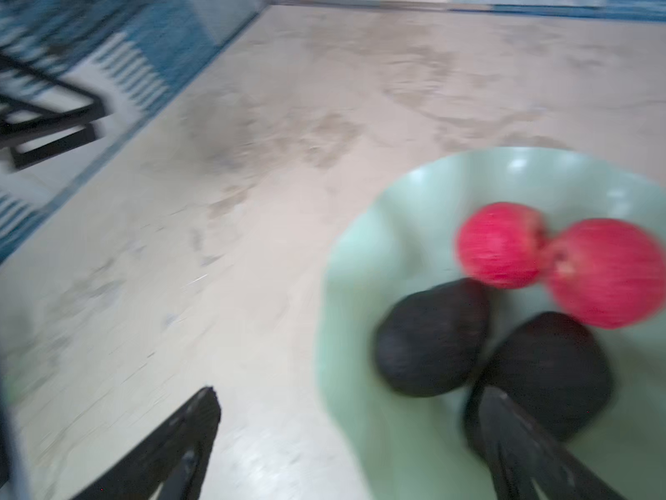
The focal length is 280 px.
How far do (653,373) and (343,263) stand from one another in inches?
7.45

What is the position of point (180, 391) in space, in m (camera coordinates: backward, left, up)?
(-0.272, 0.141, -0.123)

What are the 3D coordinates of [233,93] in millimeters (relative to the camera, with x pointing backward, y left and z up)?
(-493, 170, 253)

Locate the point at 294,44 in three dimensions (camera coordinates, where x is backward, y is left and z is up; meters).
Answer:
(-0.502, 0.068, 0.343)

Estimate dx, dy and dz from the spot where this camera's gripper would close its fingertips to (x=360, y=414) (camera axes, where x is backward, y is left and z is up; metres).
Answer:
(-0.067, -0.011, -0.039)

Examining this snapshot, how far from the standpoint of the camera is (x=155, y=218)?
40.6cm

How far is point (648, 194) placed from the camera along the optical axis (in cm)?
15.4

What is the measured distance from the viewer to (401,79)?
1.188 feet

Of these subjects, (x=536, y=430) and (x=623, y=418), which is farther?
(x=623, y=418)

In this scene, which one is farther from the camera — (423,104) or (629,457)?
(423,104)

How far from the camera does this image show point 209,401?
9.3 cm

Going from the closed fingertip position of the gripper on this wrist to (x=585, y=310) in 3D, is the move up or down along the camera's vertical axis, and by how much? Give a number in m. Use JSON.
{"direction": "up", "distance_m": 0.019}

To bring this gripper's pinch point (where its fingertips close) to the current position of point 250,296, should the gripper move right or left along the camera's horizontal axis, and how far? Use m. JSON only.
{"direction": "left", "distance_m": 0.087}

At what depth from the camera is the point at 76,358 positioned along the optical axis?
1.107 ft

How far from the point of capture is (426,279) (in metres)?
0.228

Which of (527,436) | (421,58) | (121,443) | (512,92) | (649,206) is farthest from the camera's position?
(421,58)

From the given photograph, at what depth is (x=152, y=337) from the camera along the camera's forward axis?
0.312 meters

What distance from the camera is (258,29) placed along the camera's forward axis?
22.83 inches

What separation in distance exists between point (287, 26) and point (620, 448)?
27.07 inches

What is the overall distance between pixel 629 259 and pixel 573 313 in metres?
0.037

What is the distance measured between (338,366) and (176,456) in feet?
0.367

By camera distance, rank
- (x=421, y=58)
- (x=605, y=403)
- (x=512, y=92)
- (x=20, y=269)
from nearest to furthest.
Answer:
1. (x=605, y=403)
2. (x=512, y=92)
3. (x=421, y=58)
4. (x=20, y=269)

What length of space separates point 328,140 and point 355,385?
27.7 centimetres

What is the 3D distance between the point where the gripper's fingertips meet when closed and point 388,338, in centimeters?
8.3

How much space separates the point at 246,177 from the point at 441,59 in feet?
0.958

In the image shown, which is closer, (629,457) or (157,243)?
(629,457)

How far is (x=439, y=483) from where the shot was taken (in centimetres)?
14.3
